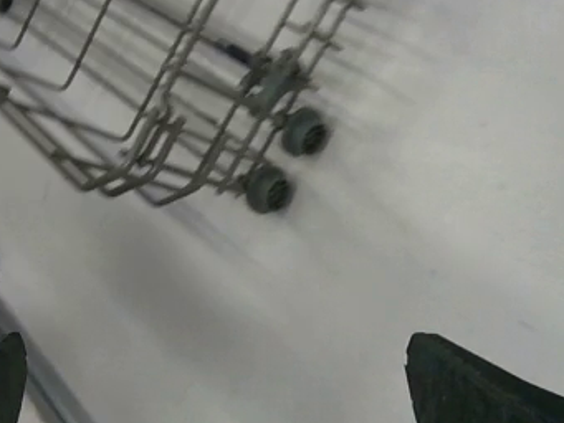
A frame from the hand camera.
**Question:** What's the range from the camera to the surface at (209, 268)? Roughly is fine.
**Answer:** 0.50 m

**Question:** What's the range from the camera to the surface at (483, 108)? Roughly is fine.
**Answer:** 0.41 m

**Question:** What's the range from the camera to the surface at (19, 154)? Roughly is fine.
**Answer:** 0.67 m

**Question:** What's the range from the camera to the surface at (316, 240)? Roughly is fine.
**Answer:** 0.45 m

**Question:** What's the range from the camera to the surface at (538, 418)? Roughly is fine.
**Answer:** 0.09 m

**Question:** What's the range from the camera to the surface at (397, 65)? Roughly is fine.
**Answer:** 0.45 m

